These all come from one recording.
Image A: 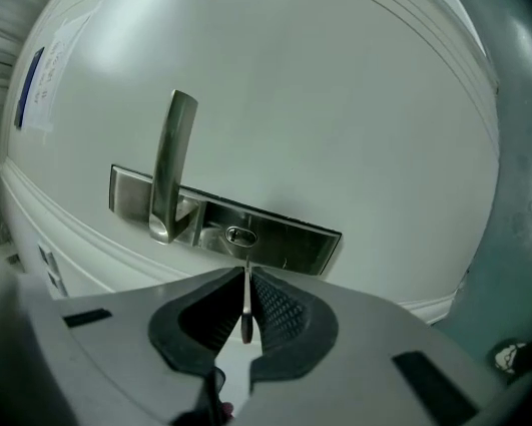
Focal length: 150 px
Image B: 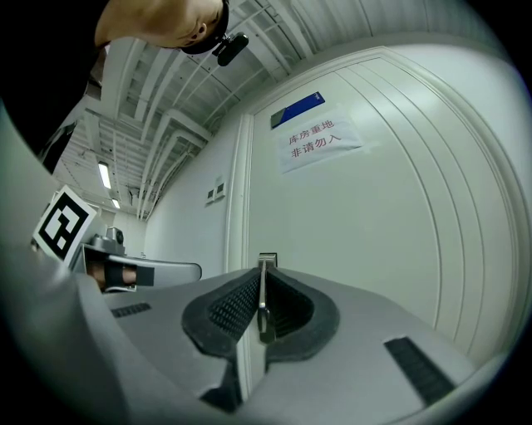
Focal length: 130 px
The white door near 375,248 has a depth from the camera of 9 inches.
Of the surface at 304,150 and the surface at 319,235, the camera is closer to the surface at 319,235.
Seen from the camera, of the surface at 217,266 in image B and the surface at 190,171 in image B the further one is the surface at 190,171 in image B.
